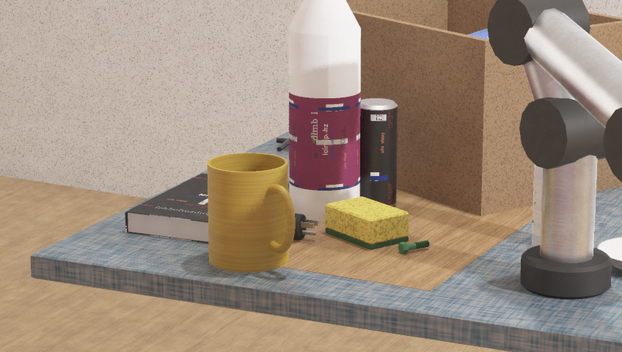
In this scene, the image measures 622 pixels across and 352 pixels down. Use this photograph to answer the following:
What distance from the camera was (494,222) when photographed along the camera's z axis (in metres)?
2.050

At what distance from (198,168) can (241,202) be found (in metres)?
3.304

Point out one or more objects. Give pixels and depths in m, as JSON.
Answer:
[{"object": "sponge", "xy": [367, 222], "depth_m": 1.938}, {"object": "bolt", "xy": [412, 246], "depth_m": 1.928}]

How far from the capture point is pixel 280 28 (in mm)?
4878

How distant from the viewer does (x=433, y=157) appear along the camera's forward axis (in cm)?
213.8

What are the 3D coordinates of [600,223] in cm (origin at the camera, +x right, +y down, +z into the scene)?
(35.4, 5.8, 204.7)

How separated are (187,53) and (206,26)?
11.5cm

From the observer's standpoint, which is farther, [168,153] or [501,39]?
[168,153]

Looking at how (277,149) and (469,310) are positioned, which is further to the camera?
(277,149)

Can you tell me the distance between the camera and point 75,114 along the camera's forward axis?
5.320 meters

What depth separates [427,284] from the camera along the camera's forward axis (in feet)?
5.967

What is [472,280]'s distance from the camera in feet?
6.012

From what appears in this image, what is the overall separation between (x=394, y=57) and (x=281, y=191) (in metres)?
0.409

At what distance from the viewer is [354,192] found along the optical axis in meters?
2.064

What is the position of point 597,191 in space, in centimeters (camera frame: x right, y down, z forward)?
(37.5, 2.1, 219.0)

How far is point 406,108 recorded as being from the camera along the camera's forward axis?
2.168 meters

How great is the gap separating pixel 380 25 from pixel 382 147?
193mm
